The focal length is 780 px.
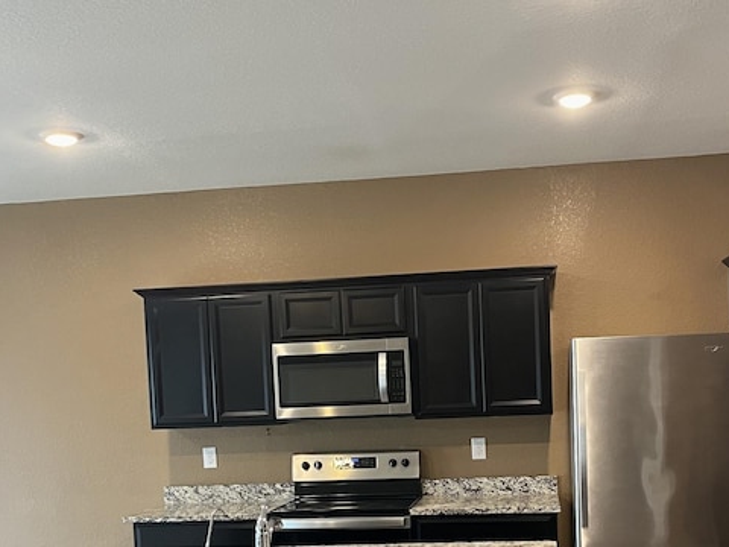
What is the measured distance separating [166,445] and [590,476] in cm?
246

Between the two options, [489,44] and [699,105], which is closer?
[489,44]

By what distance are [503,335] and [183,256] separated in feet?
6.49

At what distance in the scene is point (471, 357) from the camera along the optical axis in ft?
13.5

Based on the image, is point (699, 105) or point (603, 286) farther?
point (603, 286)

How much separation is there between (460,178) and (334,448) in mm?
1722

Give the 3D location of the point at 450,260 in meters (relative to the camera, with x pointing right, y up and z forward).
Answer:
(0.49, 0.07, 4.47)

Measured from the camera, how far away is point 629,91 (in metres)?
3.03

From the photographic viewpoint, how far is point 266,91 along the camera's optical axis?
294cm

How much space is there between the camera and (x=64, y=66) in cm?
261

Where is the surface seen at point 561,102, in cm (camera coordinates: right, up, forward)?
(80, 70, 314)

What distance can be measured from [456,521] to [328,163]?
197cm

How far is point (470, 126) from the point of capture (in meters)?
3.49

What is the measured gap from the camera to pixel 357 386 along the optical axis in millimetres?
4189

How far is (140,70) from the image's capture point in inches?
105

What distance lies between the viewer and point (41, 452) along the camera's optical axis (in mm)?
4779

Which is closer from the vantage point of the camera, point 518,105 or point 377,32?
point 377,32

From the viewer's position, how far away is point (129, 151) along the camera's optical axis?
3770 mm

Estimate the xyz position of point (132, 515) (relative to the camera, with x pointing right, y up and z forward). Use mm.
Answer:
(-1315, -1378, 4494)

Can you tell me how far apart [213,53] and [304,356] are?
6.69 feet

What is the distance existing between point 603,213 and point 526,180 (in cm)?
47

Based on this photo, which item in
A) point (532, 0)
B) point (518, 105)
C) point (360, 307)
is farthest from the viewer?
point (360, 307)

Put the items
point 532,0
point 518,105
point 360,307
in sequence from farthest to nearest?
1. point 360,307
2. point 518,105
3. point 532,0
